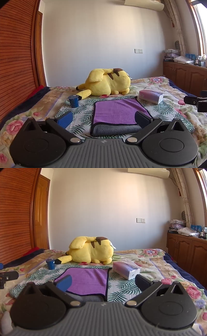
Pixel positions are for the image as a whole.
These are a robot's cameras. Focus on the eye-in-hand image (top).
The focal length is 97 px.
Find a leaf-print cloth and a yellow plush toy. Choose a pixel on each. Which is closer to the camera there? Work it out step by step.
Leaf-print cloth: at (83, 114), depth: about 49.4 cm
Yellow plush toy: at (107, 82), depth: about 76.0 cm
Comparison: 49.4 < 76.0
Closer: leaf-print cloth
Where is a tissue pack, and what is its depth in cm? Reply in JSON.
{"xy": [151, 96], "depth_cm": 54.6}
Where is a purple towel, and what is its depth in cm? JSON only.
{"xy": [116, 111], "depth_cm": 49.1}
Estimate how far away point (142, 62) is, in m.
1.70
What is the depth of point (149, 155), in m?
0.04
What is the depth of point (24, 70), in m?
0.58
